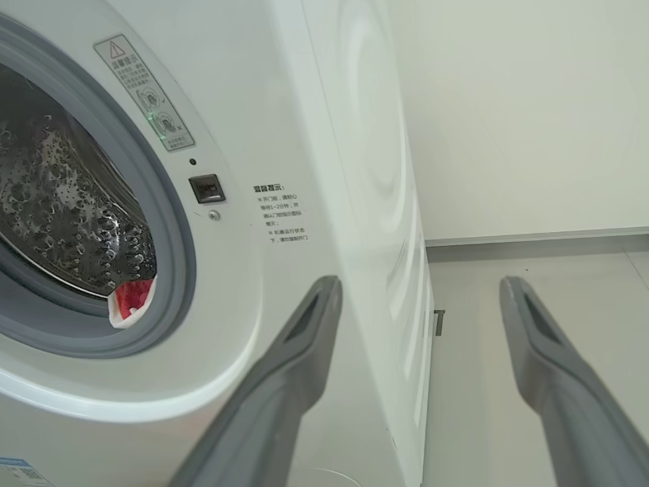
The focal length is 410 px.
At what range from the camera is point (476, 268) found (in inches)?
39.10

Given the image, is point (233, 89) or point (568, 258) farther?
point (568, 258)

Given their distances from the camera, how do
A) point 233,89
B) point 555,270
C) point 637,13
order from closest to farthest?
point 233,89
point 637,13
point 555,270

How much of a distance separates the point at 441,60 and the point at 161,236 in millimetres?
662

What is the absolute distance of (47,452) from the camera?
0.569 m

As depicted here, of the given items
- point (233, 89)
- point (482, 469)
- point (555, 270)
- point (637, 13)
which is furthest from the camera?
point (555, 270)

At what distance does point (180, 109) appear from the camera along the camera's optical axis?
0.311 m

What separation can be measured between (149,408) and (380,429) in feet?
0.861

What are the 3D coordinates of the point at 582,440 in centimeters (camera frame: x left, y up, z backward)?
(-4.2, -3.2, -5.7)

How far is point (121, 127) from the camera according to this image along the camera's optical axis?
0.330 meters

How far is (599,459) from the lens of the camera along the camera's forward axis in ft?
0.173

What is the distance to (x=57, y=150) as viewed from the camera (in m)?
0.759

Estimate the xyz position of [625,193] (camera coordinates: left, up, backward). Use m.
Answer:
(-0.652, 0.117, -0.789)

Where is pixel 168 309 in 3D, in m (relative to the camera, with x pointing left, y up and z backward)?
(0.146, -0.063, -0.407)

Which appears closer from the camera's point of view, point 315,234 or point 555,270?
point 315,234

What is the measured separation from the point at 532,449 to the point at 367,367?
368 mm

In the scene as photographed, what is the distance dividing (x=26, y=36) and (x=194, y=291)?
0.215m

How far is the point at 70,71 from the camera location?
1.060 feet

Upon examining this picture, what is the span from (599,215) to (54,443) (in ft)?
3.451

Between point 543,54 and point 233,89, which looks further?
point 543,54

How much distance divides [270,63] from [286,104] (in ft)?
0.081

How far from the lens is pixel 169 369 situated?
0.455 metres

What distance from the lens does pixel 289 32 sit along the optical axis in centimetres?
26.8
